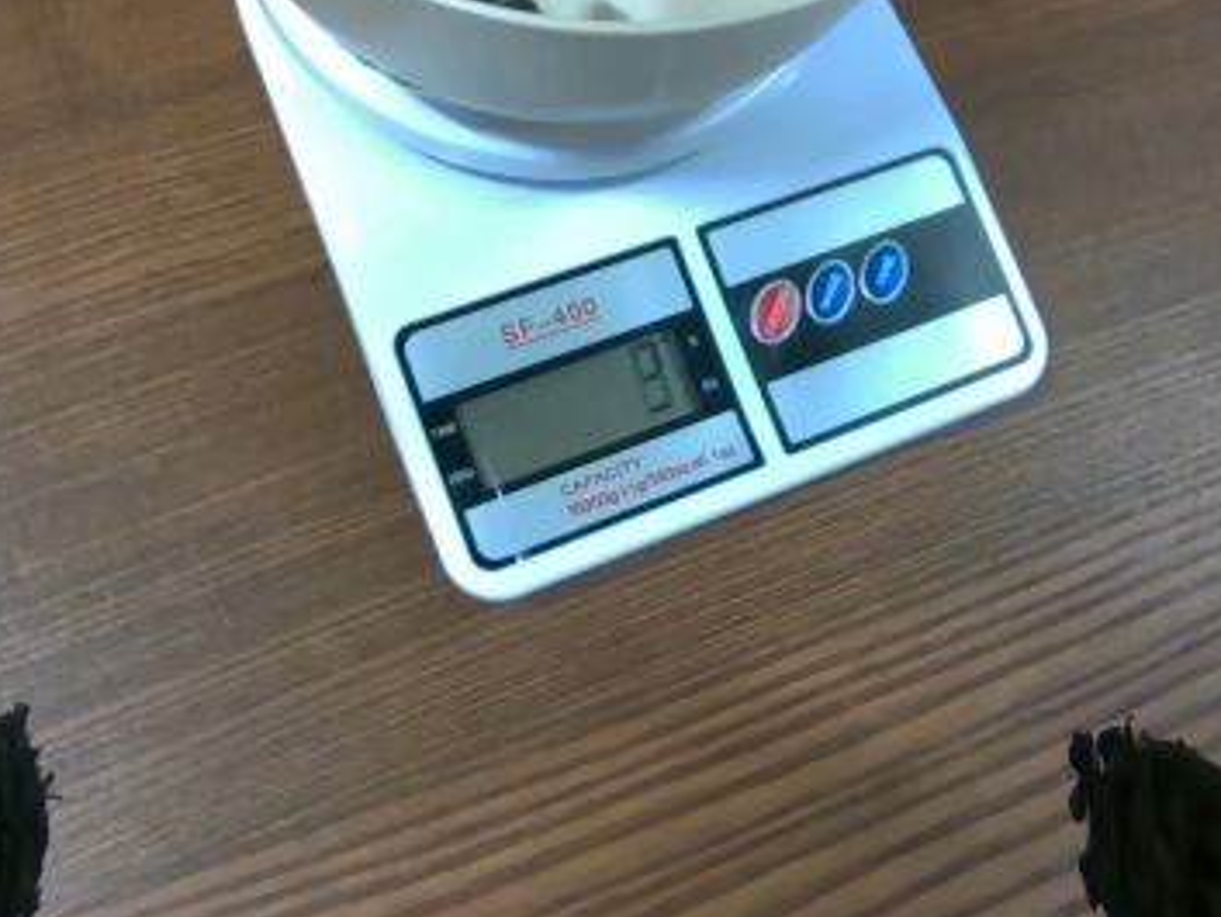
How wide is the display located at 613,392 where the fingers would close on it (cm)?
2.0 cm
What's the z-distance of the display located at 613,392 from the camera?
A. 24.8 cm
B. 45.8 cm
A
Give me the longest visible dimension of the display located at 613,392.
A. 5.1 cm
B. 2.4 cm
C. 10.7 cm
A
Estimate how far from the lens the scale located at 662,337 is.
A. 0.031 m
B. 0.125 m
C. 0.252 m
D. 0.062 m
C
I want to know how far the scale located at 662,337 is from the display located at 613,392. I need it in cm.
1.7 cm
